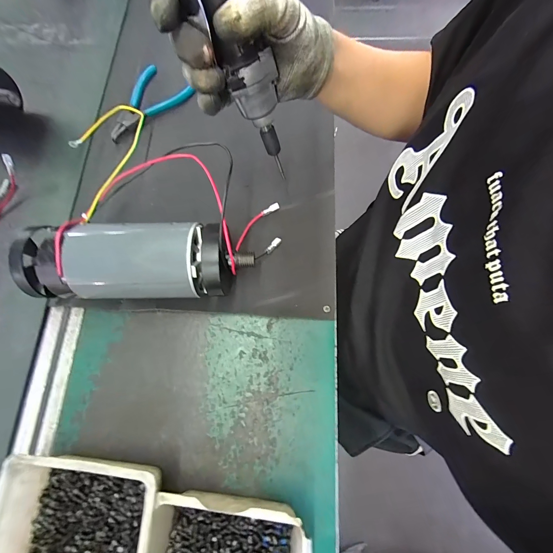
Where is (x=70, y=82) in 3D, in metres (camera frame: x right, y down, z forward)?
(-0.335, -0.315, 0.470)

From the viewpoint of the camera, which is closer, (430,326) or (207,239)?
(430,326)

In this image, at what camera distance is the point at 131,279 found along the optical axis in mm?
300

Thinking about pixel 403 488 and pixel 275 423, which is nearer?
pixel 275 423

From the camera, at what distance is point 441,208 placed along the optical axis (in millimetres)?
240

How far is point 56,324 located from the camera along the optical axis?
346 millimetres

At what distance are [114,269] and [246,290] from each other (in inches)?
5.52

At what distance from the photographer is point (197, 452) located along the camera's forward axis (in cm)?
30.3

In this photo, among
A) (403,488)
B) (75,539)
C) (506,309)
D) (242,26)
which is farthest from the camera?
(403,488)

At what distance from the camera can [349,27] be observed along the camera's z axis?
1.35 m

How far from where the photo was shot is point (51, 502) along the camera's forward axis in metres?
0.28

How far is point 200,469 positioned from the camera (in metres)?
0.30

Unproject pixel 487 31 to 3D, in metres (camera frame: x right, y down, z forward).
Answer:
(0.165, -0.191, 0.225)

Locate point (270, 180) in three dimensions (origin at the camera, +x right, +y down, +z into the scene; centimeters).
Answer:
(-0.8, -12.6, 37.9)

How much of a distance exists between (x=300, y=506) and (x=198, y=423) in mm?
131

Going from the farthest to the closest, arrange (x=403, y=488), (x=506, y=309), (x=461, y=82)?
(x=403, y=488)
(x=461, y=82)
(x=506, y=309)

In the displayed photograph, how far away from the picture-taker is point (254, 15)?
7.36 inches

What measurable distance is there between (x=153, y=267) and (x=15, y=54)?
50.6 cm

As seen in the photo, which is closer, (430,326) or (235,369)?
(430,326)

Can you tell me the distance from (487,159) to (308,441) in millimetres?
295

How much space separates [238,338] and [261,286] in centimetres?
6.6

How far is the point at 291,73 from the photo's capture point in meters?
0.25

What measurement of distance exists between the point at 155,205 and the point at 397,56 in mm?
341
